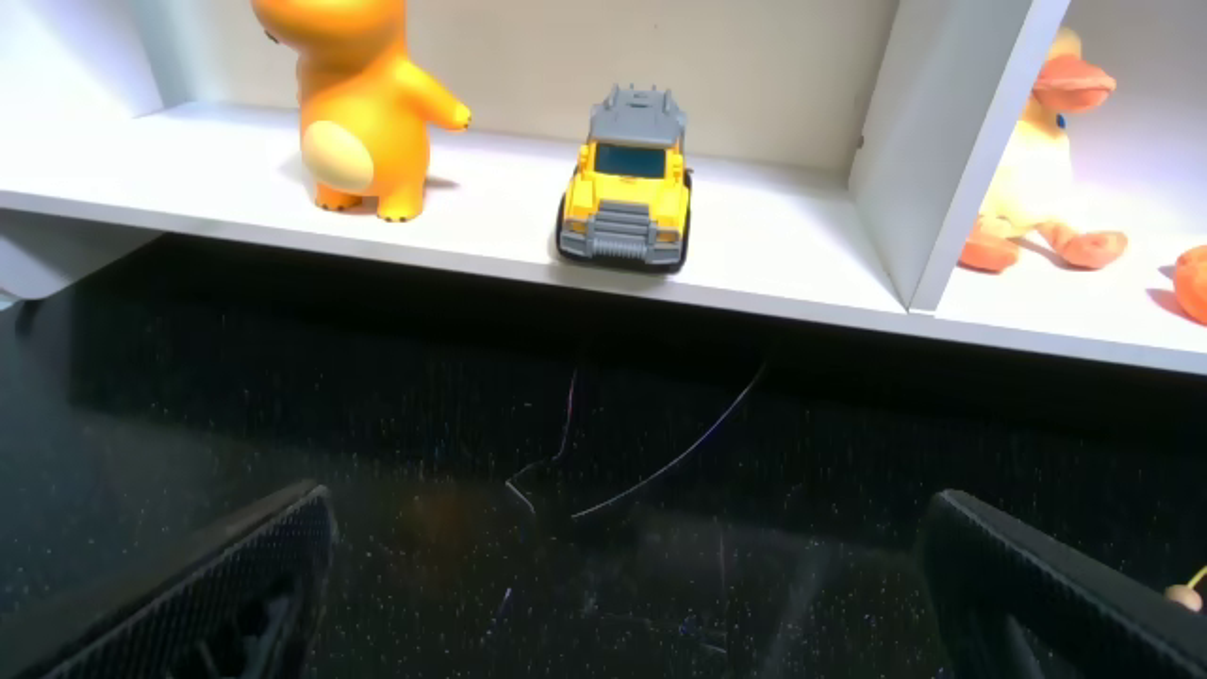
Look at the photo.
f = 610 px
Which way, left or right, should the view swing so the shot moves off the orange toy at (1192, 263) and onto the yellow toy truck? left
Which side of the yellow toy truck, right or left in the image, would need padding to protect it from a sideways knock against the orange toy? right
